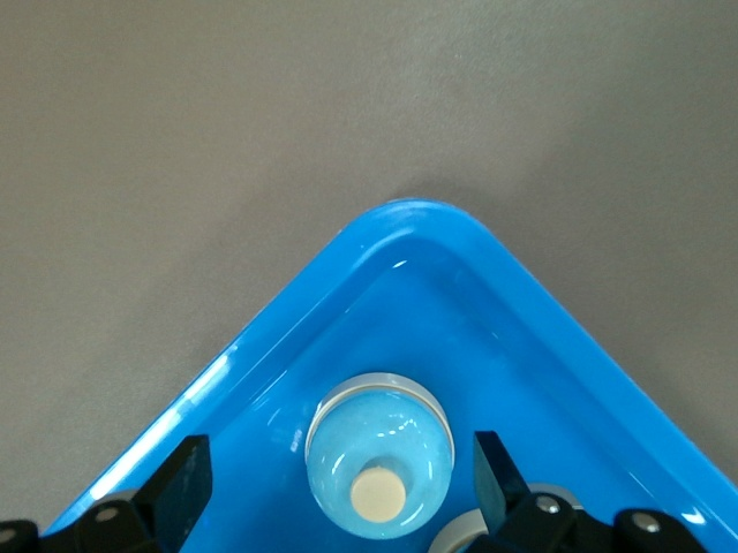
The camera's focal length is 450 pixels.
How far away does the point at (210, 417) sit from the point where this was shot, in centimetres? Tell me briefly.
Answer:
In this image, the depth of the point at (210, 417) is roughly 17.1 cm.
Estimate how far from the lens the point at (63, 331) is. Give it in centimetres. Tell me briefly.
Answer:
In this image, the depth of the point at (63, 331) is roughly 20.2 cm.
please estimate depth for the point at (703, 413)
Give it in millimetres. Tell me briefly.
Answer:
From the lens, the point at (703, 413) is about 198 mm away.
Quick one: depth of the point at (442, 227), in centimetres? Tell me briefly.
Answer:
The camera is separated from the point at (442, 227) by 16.1 cm.
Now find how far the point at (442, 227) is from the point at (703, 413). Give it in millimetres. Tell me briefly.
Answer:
The estimated distance from the point at (442, 227) to the point at (703, 413) is 151 mm.
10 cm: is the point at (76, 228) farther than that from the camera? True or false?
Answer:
true
